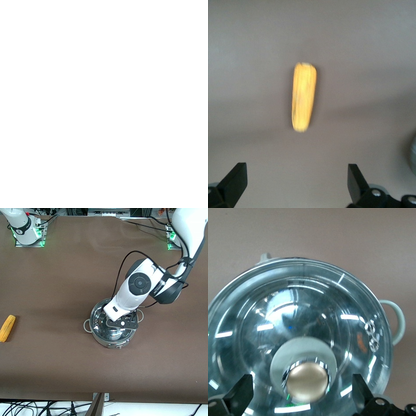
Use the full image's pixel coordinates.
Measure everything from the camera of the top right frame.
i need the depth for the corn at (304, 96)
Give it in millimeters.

In this image, the depth of the corn at (304, 96) is roughly 381 mm.

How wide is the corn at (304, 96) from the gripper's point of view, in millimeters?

The corn at (304, 96) is roughly 49 mm across.

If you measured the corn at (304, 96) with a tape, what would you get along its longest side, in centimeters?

A ruler laid along the corn at (304, 96) would read about 16.1 cm.

